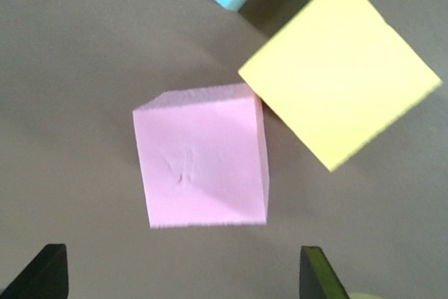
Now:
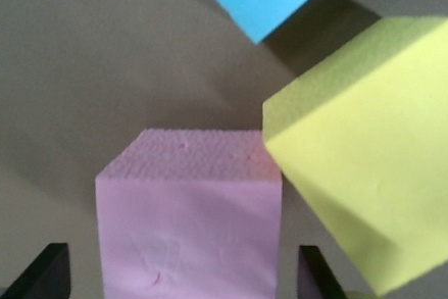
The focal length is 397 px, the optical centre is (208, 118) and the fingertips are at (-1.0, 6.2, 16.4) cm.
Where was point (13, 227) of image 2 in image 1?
[75, 185]
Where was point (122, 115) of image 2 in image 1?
[147, 84]
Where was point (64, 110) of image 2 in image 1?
[105, 86]
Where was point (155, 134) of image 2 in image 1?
[172, 93]
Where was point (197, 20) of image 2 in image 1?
[193, 7]
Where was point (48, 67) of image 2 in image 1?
[90, 55]
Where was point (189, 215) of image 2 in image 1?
[196, 129]
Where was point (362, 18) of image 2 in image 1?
out of view
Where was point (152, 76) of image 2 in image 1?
[166, 52]
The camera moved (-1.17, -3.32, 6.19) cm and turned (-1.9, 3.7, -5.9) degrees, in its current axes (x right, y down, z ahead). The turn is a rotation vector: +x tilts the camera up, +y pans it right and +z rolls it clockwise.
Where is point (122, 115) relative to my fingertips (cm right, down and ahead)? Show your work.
Same point in image 1: (147, 84)
Lens distortion: small
With the camera's turn undone = (147, 84) rotated by (1.9, -3.7, 5.9) degrees = (125, 63)
Parallax in y = 63 - 115 = -52 px
Pixels from centre = 63 - 118 = -55 px
Depth = (focal length * move down - pixels from centre * move ahead) / parallax = (397 * (-3.32) - (-55) * 6.19) / (-52) = (-1318.04 - (-340.45)) / (-52) = -977.59 / (-52) = 18.8 cm
Right of the camera = (x - centre x) * depth / focal length = (122 - 208) * 18.8 / 397 = -4.1 cm
Down from the camera = (y - centre y) * depth / focal length = (115 - 118) * 18.8 / 397 = -0.1 cm
Offset = (right, down, depth) - fingertips = (-4.1, -0.1, 18.8) - (-1.0, 6.2, 16.4) = (-3.1, -6.3, 2.4) cm
Would closing now pinch that exact spot? no
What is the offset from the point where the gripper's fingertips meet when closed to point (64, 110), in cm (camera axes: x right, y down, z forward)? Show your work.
Same point in image 1: (105, 86)
Lens distortion: small
With the camera's turn undone = (105, 86) rotated by (1.9, -3.7, 5.9) degrees = (81, 60)
Parallax in y = 60 - 110 = -50 px
Pixels from centre = 60 - 118 = -58 px
Depth = (focal length * move down - pixels from centre * move ahead) / parallax = (397 * (-3.32) - (-58) * 6.19) / (-50) = (-1318.04 - (-359.02)) / (-50) = -959.02 / (-50) = 19.2 cm
Right of the camera = (x - centre x) * depth / focal length = (64 - 208) * 19.2 / 397 = -7.0 cm
Down from the camera = (y - centre y) * depth / focal length = (110 - 118) * 19.2 / 397 = -0.4 cm
Offset = (right, down, depth) - fingertips = (-7.0, -0.4, 19.2) - (-1.0, 6.2, 16.4) = (-6.0, -6.6, 2.8) cm
Would closing now pinch that exact spot? no
